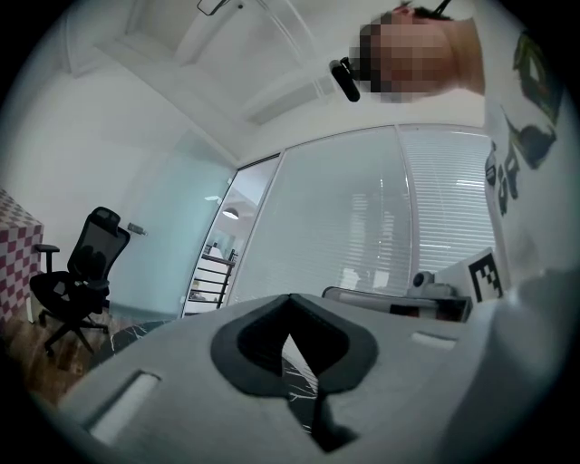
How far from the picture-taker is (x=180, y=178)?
1.317 meters

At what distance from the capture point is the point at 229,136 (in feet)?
5.964

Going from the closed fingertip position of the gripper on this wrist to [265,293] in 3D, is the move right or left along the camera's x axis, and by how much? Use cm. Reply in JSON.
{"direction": "left", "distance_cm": 17.6}

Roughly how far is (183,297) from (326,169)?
2.212 meters

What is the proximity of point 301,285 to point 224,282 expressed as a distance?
6.136 feet

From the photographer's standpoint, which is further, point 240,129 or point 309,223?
point 240,129

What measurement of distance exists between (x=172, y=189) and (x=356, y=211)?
6.102 ft

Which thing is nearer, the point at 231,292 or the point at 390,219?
the point at 390,219

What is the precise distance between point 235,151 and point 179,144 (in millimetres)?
871

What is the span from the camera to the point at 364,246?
2.123 feet

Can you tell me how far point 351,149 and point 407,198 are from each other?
1.902ft

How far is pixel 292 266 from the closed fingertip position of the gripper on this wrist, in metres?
0.733

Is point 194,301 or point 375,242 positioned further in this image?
point 194,301

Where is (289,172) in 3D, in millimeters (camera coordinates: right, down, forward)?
(-9, -528, 1188)

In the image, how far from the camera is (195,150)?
139.4 cm

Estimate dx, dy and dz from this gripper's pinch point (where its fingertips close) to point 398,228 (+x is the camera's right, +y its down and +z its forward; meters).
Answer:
(0.533, -0.063, 0.475)

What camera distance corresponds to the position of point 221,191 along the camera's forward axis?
1.784 metres

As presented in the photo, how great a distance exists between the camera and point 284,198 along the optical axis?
1096mm

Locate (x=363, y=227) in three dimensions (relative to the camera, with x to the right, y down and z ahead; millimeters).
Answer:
(394, -20, 685)

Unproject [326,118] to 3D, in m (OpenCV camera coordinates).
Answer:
(0.403, -1.257, 1.249)

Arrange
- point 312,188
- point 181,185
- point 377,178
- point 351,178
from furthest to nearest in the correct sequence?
point 181,185 → point 312,188 → point 351,178 → point 377,178

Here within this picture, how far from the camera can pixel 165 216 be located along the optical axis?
1.235 metres

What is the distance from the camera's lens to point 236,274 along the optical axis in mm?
1031

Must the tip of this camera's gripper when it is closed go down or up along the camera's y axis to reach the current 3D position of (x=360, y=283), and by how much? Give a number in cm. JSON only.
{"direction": "down", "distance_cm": 20.1}

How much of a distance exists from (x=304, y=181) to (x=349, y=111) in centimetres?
102.8

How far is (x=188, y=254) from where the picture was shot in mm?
1486

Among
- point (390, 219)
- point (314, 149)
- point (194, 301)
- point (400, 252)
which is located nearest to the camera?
point (400, 252)
